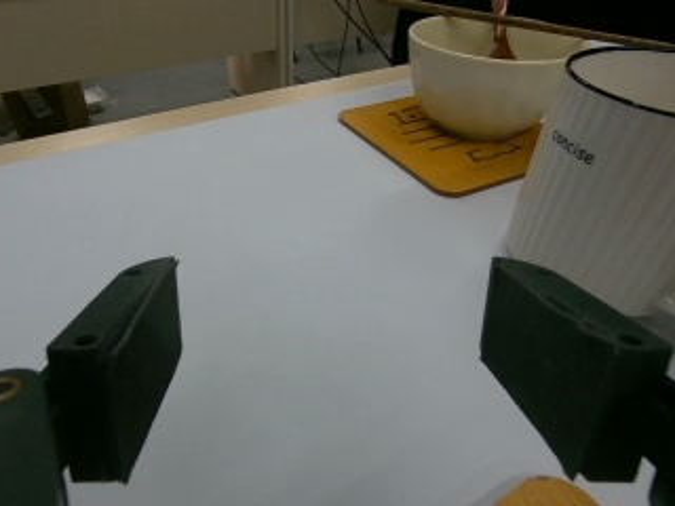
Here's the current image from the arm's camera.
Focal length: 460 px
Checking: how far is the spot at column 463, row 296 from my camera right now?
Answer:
0.228 metres.
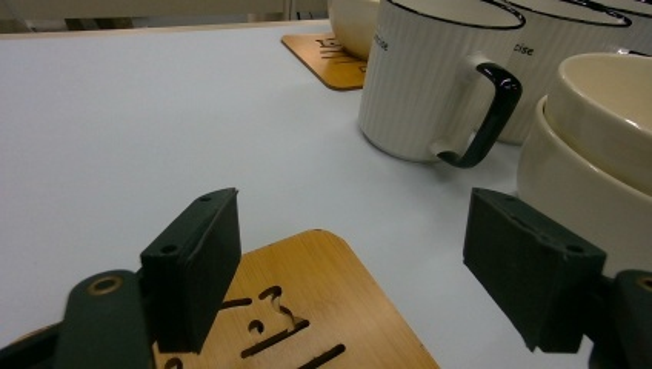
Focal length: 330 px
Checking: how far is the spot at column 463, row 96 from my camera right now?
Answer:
0.198 metres.
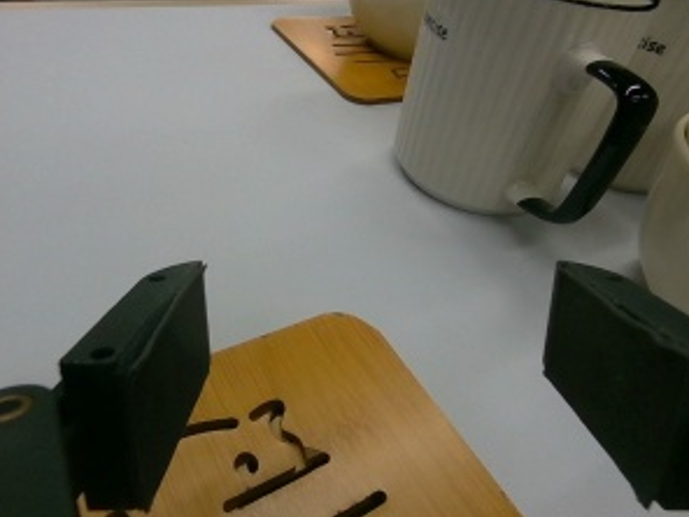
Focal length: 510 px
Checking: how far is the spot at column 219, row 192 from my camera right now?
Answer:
0.221 metres.
